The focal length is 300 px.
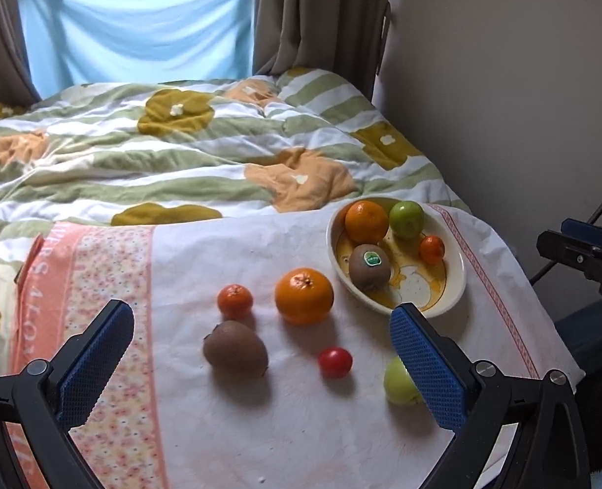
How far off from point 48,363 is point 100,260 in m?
0.314

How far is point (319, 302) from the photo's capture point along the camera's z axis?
11.65 inches

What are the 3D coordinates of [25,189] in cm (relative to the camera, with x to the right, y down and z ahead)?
(-75.7, -13.5, 57.0)

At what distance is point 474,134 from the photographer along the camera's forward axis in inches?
35.03

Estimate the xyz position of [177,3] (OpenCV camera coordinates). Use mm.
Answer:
(-524, -1079, 950)

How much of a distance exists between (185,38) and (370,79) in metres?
0.920

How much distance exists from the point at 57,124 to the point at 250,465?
113.0 centimetres

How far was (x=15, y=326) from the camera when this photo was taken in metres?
0.204

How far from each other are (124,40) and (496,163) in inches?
63.41

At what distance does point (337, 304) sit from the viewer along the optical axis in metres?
0.344

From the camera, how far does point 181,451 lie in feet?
0.689

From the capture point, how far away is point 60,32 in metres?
0.794

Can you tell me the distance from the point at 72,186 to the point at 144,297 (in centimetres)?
56.6

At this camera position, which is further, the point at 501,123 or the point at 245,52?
the point at 245,52

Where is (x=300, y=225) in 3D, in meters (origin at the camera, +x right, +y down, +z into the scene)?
(0.000, -0.026, 0.417)

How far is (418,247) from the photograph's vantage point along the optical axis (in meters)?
0.414

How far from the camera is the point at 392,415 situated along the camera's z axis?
266 millimetres

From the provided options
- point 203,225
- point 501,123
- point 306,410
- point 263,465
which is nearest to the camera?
point 263,465

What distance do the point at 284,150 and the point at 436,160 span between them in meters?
0.666

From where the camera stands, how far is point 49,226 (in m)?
0.540

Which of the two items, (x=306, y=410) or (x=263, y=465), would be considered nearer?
(x=263, y=465)

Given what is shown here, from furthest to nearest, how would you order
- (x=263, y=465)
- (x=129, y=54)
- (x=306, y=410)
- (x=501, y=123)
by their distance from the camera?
(x=129, y=54) > (x=501, y=123) > (x=306, y=410) > (x=263, y=465)

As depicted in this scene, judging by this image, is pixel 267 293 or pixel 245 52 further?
pixel 245 52
